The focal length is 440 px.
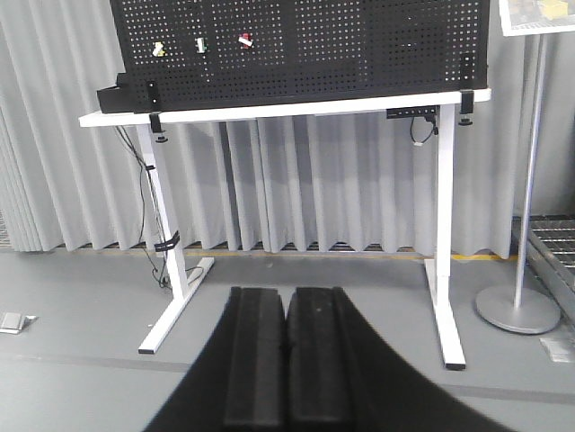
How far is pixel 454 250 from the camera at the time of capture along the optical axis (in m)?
2.058

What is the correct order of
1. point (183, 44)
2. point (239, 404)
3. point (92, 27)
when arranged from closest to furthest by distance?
1. point (239, 404)
2. point (183, 44)
3. point (92, 27)

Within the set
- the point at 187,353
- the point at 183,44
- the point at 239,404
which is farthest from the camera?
the point at 187,353

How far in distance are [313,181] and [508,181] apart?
2.666ft

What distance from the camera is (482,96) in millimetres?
1138

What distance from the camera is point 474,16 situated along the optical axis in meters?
1.097

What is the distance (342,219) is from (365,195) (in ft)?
0.526

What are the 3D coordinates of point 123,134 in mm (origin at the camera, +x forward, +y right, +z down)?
(2087, -759, -315)

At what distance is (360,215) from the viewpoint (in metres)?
2.041

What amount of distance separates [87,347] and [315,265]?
99.2 centimetres

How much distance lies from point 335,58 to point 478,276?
46.35 inches

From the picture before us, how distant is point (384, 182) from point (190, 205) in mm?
960

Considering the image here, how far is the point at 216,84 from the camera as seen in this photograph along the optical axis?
126.0cm

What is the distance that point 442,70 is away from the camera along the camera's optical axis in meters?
1.154

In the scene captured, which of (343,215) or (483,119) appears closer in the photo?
(483,119)

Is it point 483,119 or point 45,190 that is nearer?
point 483,119

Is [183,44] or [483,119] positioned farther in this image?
[483,119]

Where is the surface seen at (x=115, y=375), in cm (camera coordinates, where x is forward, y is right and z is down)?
(148.9, -56.6, 57.8)

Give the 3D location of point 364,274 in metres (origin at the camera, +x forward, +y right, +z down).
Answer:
(1.961, 0.346, 0.319)

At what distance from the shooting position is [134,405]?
4.445ft

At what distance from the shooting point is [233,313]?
10.3cm

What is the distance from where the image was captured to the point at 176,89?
1286mm

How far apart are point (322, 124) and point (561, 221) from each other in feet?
3.533
